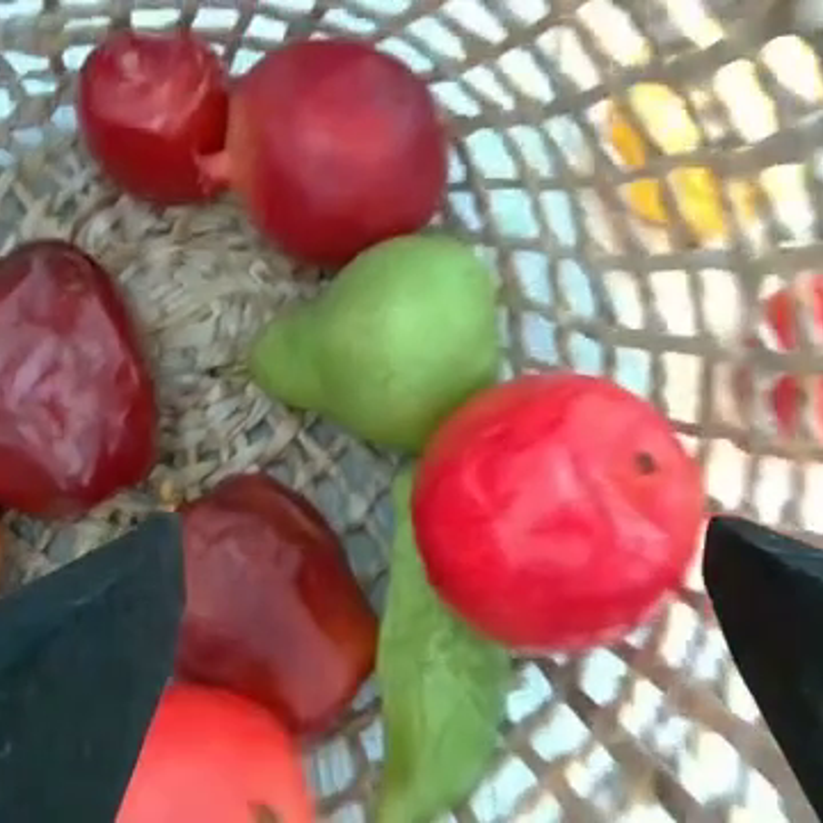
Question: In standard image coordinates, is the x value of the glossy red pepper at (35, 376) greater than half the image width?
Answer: No.

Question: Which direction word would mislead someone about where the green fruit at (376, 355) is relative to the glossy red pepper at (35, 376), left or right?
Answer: Left.

